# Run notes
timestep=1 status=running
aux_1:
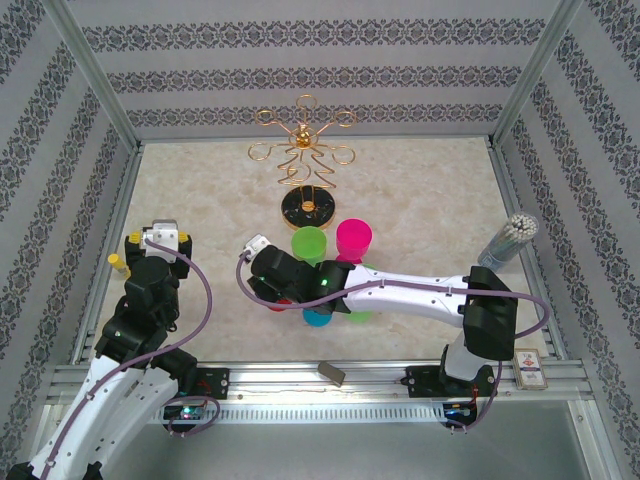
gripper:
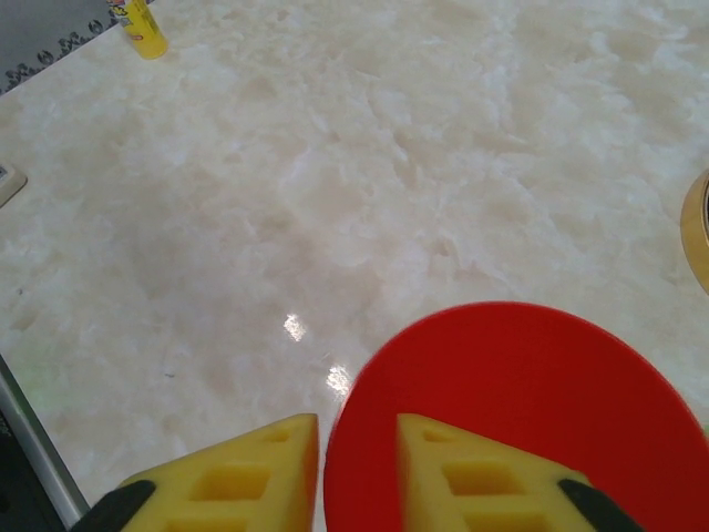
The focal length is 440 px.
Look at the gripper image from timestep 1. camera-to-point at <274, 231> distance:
12 inches
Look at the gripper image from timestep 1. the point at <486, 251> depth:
11 inches
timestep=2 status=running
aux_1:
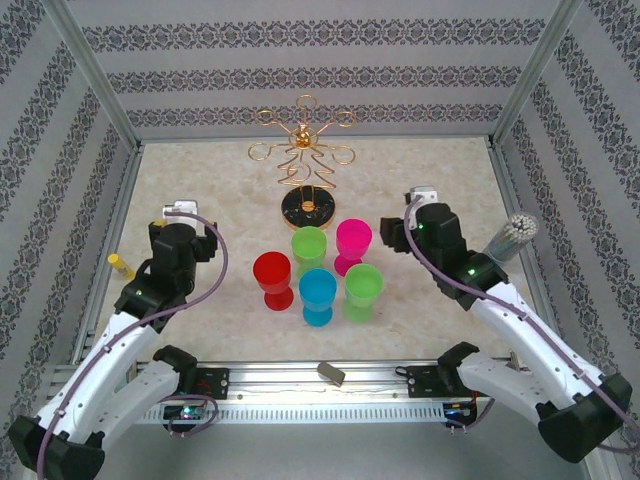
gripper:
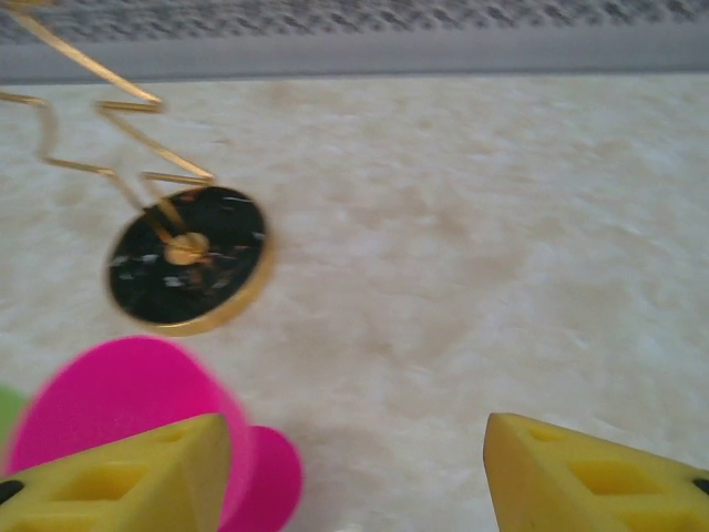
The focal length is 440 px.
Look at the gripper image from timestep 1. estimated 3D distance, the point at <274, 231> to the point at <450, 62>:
8 inches
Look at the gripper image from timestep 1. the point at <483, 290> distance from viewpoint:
11 inches
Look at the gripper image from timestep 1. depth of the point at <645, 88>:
13 inches
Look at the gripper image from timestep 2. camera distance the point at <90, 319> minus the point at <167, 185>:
-3 inches
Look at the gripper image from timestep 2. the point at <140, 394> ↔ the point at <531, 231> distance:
13 inches
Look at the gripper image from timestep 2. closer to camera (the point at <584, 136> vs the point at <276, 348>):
the point at <276, 348>
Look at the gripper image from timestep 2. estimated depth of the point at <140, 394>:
8 inches
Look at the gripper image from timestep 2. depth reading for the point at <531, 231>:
15 inches
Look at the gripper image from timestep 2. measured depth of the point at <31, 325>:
16 inches
